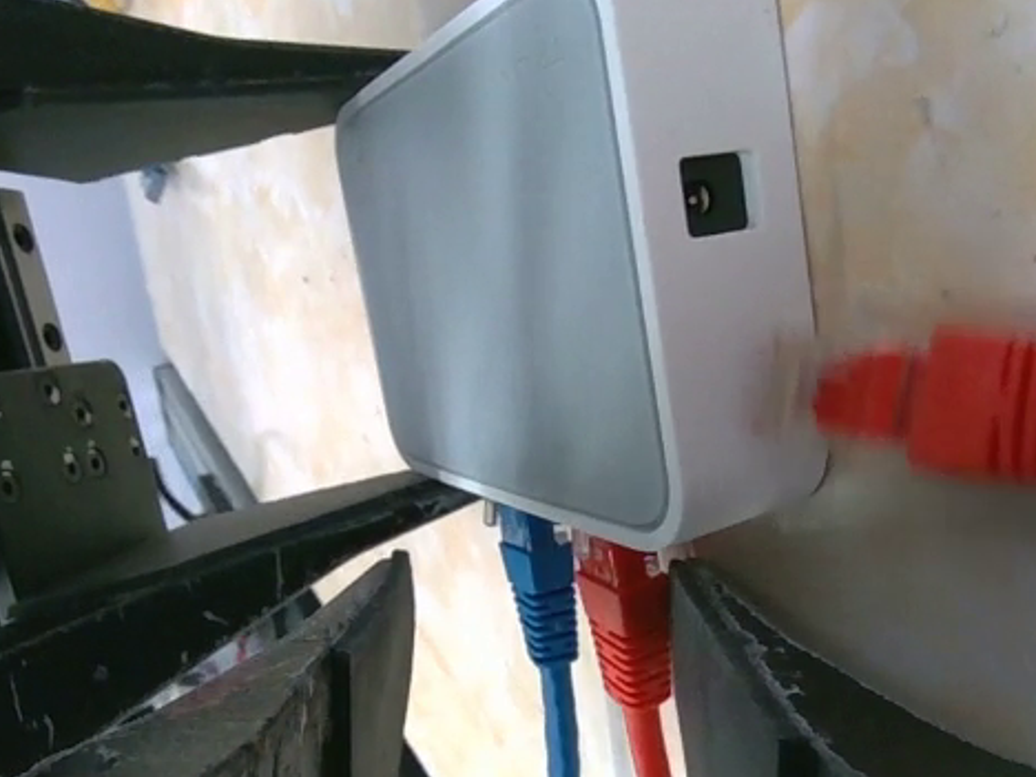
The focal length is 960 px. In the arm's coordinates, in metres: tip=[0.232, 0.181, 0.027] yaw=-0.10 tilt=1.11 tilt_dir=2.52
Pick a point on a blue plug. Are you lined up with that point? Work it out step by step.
Blue plug: pixel (534, 567)
Where the gripper would land, going straight down: (577, 569)
Error right in the image ≈ -0.012 m
Error up in the image ≈ -0.006 m
Image right, in the arm's axes = (cos(yaw), sin(yaw)) = (cos(-0.10), sin(-0.10)) = (0.995, -0.100)
Image up, in the arm's axes = (-sin(yaw), cos(yaw)) = (0.100, 0.995)
Move = error right × image right + error up × image up = -0.012 × (0.995, -0.100) + (-0.006) × (0.100, 0.995) = (-0.013, -0.005) m
Target = tip + move = (0.232, 0.181) + (-0.013, -0.005) = (0.219, 0.176) m
Length of the move = √((-0.013)² + (-0.005)²) = 0.014 m
Lined up (within 0.02 m)? 0.014 < 0.02, so yes
